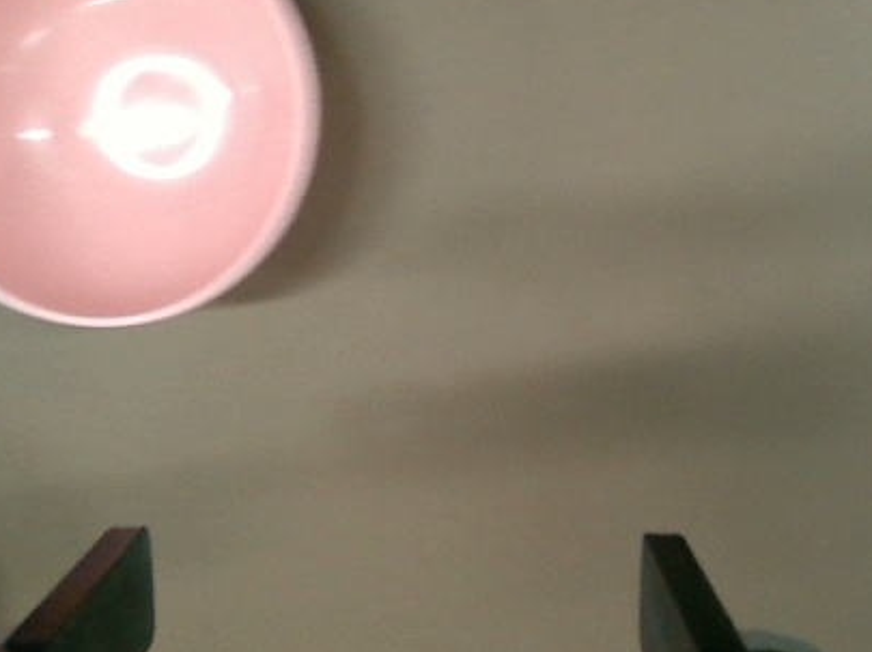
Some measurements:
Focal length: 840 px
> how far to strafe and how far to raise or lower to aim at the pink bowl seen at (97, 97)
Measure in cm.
Translate 11.9 centimeters left and 9.9 centimeters up.
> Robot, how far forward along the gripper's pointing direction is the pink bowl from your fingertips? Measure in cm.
15.2 centimeters.
